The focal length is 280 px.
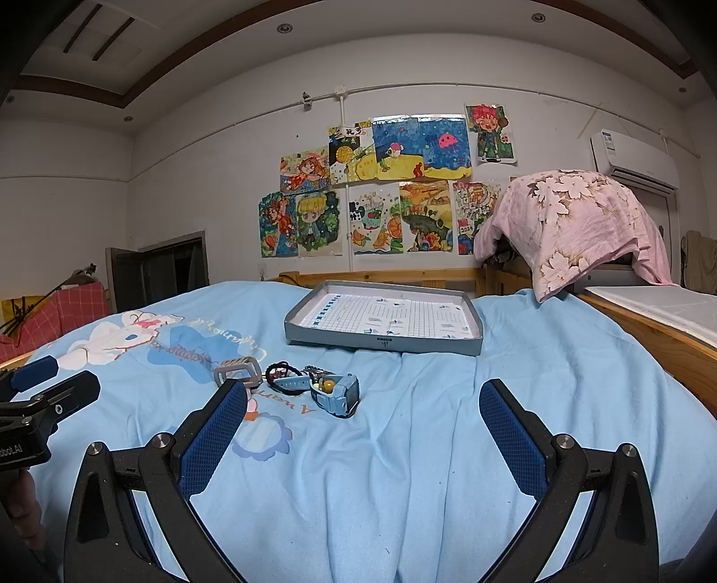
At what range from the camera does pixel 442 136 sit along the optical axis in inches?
46.59

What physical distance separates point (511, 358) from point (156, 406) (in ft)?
1.52

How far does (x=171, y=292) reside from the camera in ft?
6.11

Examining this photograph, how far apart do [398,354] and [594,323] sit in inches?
13.25

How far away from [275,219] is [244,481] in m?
1.50

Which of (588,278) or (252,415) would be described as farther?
(588,278)

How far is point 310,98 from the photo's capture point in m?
1.27

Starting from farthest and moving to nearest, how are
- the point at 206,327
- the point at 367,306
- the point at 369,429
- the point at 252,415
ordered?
1. the point at 367,306
2. the point at 206,327
3. the point at 369,429
4. the point at 252,415

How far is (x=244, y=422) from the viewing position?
0.23 m

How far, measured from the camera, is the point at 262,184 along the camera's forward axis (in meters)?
1.44

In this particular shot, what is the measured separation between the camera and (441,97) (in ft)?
3.72

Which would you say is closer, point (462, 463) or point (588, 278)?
point (462, 463)

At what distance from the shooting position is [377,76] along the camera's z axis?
1.17m

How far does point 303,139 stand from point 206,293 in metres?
1.15

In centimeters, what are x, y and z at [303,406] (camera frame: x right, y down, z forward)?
(-6.5, 11.6, 29.1)

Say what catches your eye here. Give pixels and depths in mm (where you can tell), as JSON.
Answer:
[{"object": "shallow grey tray", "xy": [386, 342], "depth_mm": 435}, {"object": "pink floral cloth", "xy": [578, 215], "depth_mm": 474}, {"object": "dark braided bracelet", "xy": [281, 371]}, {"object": "light blue watch", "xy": [337, 393], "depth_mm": 289}, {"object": "grey watch", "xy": [239, 370], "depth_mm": 336}]

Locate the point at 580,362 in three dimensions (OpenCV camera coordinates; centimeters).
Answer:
(26.4, 7.1, 24.8)

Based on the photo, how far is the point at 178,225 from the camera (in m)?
1.65
